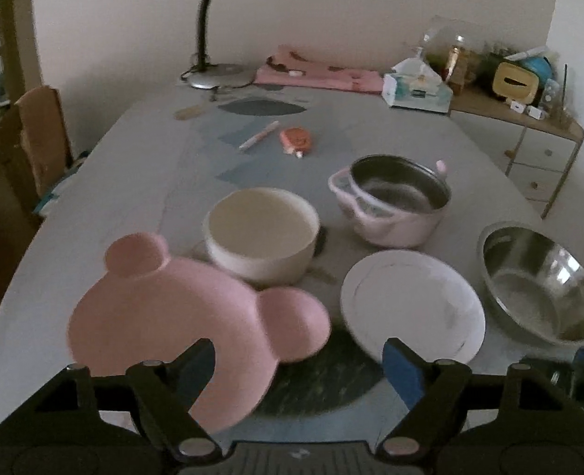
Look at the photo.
Subtracting the depth of the spot at pixel [103, 372] from that of the spot at pixel [373, 260] gives 125 mm.
The 3D distance between the spot at pixel [103, 372] and the spot at pixel [373, 182] comes to 373 mm.
Relative to the camera, the spot at pixel [575, 240] sits at a depth of 954 mm.
The direct distance between the spot at pixel [373, 260] and the spot at pixel [335, 107] works out to 501 mm.
Comparing the spot at pixel [305, 388] with the spot at pixel [335, 107], the object at greater depth is the spot at pixel [335, 107].
Depth-wise, of the spot at pixel [521, 16] and the spot at pixel [373, 182], the nearer is the spot at pixel [373, 182].
The vector from the spot at pixel [521, 16] to the spot at pixel [305, 388] has a length of 1416 mm.
